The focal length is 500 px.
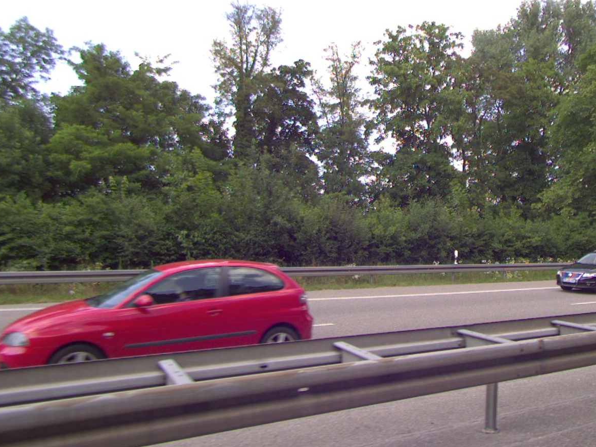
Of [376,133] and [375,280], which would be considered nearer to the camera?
[375,280]

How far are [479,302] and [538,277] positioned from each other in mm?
9611

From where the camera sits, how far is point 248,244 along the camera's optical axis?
735 inches

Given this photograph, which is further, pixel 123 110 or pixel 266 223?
pixel 123 110

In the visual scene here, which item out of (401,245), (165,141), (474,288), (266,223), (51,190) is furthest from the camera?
(165,141)

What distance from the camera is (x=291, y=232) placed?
2061cm

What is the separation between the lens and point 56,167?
1155 inches

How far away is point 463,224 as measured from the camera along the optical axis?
2306 centimetres

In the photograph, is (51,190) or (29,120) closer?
(51,190)

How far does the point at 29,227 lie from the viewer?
53.9 ft

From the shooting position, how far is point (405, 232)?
21448 millimetres

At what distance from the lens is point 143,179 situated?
103 feet

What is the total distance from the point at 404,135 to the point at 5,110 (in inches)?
1229

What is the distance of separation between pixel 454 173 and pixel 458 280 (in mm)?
25150

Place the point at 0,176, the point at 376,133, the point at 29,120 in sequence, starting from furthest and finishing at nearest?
the point at 376,133, the point at 29,120, the point at 0,176

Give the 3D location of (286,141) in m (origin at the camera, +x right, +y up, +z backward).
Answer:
(-0.88, 7.02, -45.34)

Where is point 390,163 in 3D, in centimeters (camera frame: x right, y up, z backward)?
(839, 523, -4475)

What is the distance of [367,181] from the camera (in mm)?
44064

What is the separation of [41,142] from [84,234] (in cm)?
1694

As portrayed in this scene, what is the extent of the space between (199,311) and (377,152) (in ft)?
122

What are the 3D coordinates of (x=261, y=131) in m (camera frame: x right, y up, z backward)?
(-3.32, 8.42, -49.10)

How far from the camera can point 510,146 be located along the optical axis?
54.9m

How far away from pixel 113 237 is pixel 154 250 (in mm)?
1329
